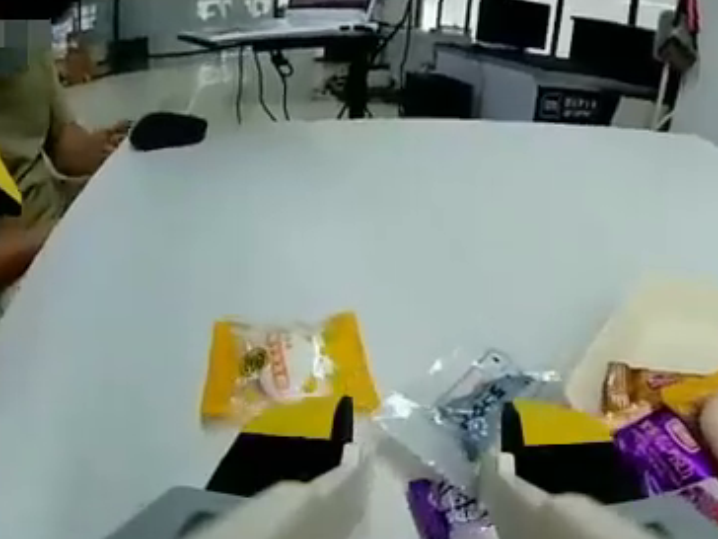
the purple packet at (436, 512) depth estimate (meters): 0.120
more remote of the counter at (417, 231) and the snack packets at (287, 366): counter
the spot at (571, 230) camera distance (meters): 0.308
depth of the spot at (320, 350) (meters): 0.173
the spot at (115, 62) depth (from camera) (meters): 4.552
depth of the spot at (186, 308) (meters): 0.216
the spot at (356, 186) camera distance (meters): 0.361
